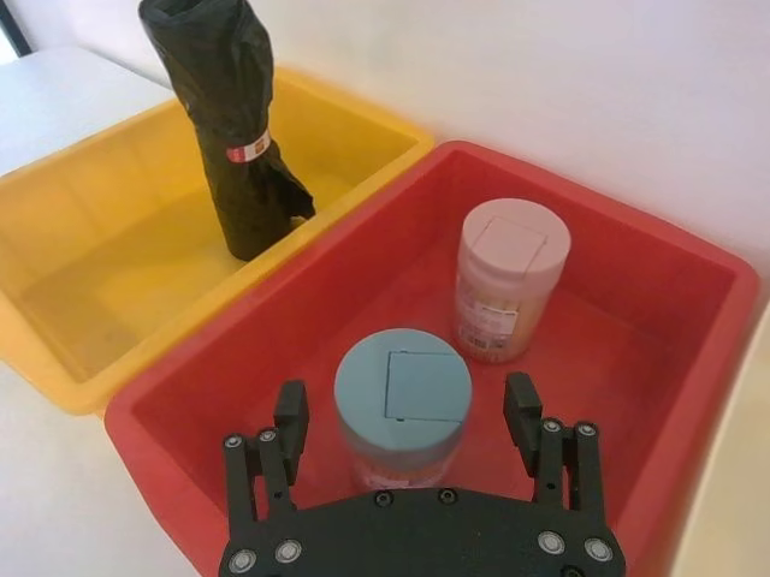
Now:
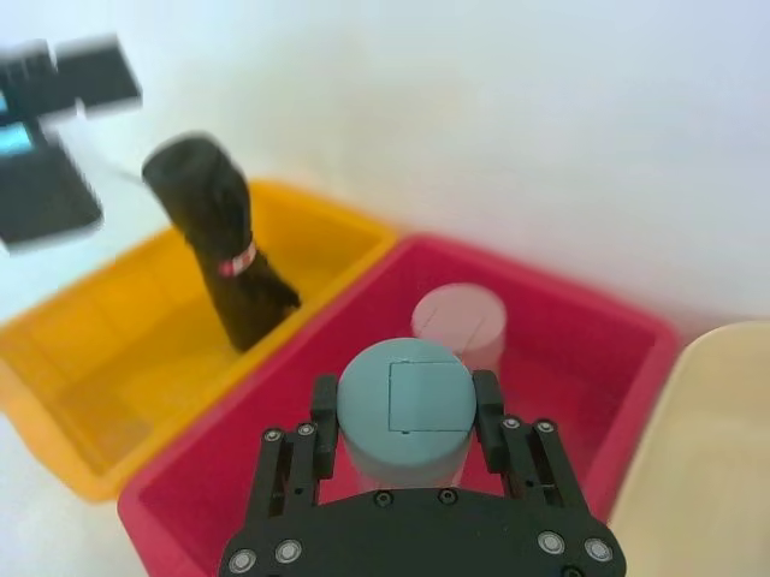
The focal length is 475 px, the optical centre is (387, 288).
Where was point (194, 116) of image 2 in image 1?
out of view
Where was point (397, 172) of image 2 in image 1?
[443, 62]
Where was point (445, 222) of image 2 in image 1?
[491, 130]
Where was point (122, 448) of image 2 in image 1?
[101, 356]
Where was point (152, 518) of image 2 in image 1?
[146, 438]
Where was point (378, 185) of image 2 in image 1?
[415, 78]
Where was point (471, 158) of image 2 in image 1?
[542, 47]
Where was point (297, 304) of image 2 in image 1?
[310, 213]
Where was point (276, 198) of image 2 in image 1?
[288, 86]
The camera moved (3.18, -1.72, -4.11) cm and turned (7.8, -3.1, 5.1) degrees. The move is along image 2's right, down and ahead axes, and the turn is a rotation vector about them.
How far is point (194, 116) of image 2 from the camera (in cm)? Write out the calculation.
Same point in image 1: out of view, so can't triangulate
Depth by eye: about 45.4 cm
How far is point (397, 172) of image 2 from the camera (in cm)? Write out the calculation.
Same point in image 1: (443, 62)
Lens distortion: small
Corrected for the turn = (443, 62) rotated by (-7.8, 3.1, -5.1) degrees = (449, 131)
Shift in x = 449 - 397 = 52 px
Pixels from centre = 449 - 387 = 62 px
Depth = (focal length * move right - pixels from centre * move ahead) / shift = (475 * 3.18 - 62 * (-4.11)) / 52 = (1510.5 - (-254.82)) / 52 = 1765.32 / 52 = 33.9 cm
